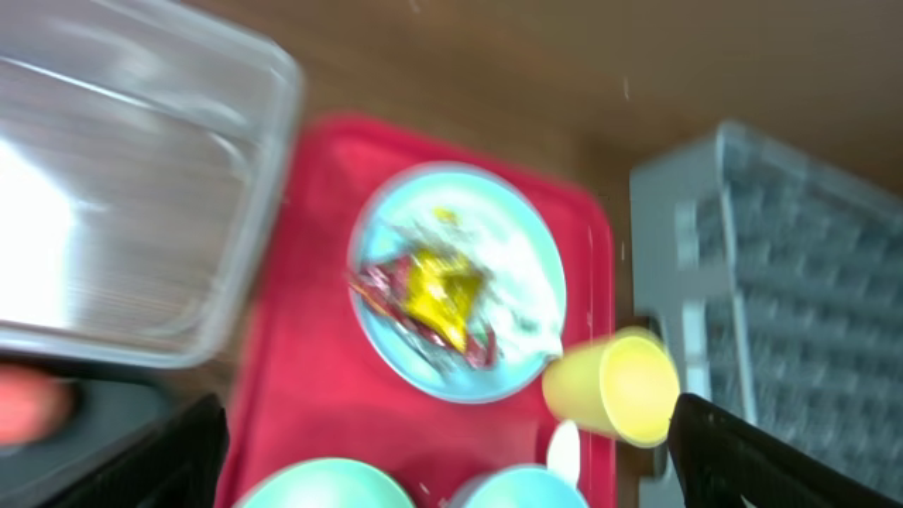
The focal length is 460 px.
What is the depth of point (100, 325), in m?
0.27
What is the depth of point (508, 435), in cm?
35.9
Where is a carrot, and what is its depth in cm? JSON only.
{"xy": [28, 411], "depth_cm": 22.1}
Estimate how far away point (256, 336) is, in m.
0.30
